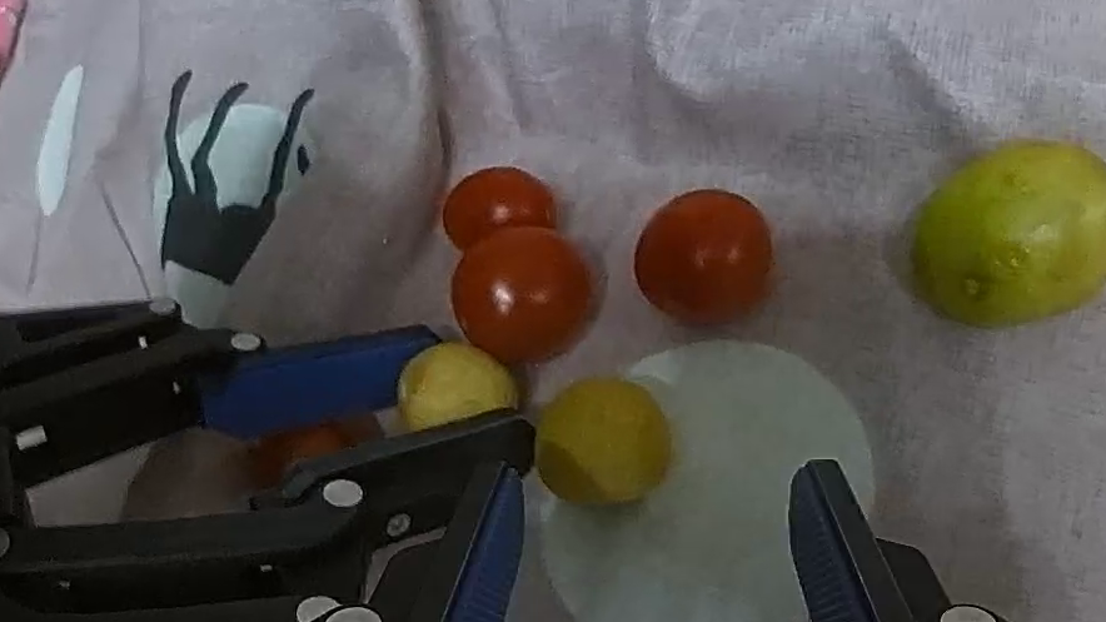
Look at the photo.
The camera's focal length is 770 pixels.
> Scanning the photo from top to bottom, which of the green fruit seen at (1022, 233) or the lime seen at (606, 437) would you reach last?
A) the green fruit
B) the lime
B)
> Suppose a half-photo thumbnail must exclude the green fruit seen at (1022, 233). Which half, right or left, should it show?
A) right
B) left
B)
